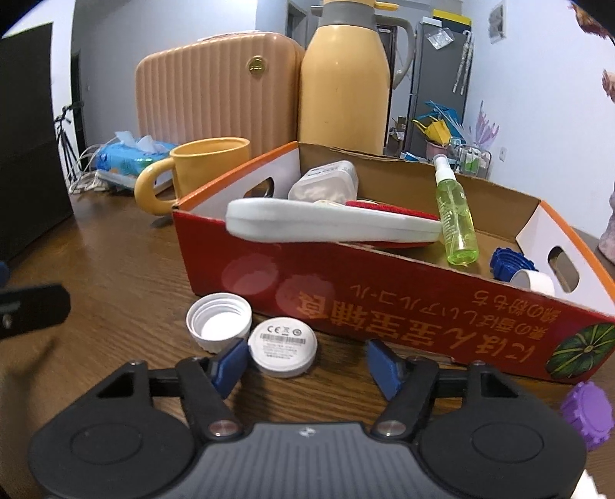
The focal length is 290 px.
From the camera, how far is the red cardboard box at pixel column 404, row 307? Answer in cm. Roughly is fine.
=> 14 cm
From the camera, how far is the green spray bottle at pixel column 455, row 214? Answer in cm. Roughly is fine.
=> 24 cm
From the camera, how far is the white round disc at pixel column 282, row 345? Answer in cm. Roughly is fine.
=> 16 cm
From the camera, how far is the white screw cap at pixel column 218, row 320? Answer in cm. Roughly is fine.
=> 17 cm
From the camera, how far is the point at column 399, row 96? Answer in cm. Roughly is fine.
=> 341 cm
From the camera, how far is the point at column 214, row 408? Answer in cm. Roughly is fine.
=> 6 cm
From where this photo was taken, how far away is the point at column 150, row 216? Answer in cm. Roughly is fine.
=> 31 cm
